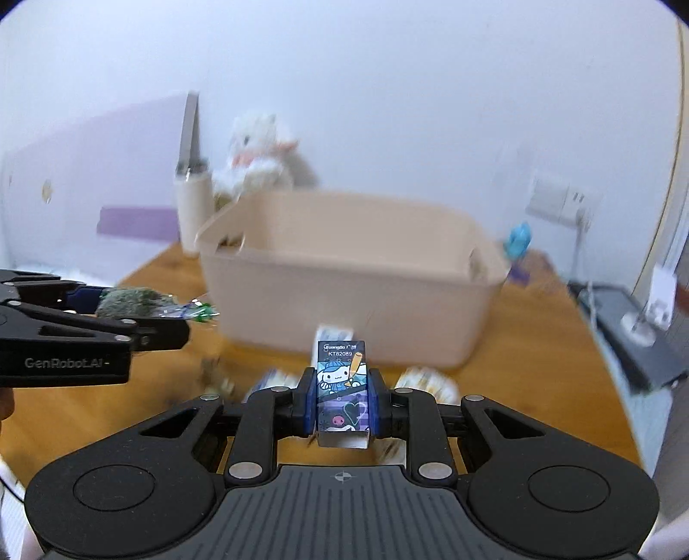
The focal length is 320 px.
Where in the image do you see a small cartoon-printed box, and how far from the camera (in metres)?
(342, 388), 0.118 metres

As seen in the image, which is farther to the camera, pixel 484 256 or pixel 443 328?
pixel 484 256

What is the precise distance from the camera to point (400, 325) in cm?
27.8

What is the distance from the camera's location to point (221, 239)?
13.47 inches

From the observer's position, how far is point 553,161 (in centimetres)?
51.9

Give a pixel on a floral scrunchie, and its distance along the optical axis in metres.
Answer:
[426, 381], 0.245 metres

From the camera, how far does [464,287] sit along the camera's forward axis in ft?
0.814

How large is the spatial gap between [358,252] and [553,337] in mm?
310

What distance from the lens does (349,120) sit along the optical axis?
0.595 metres

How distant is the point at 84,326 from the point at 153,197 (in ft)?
2.457

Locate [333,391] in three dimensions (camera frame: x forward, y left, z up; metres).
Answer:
(0.118, 0.003, -0.033)

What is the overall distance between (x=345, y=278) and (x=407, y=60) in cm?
53.5

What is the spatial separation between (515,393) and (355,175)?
0.543 meters

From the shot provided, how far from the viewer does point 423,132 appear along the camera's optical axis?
1.876ft

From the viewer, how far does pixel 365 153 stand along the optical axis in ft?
2.060

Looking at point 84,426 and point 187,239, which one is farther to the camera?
point 187,239

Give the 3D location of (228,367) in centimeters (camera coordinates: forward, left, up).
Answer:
(31.4, 11.7, -6.5)

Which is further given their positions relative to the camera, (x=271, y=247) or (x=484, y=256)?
(x=271, y=247)

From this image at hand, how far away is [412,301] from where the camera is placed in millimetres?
261
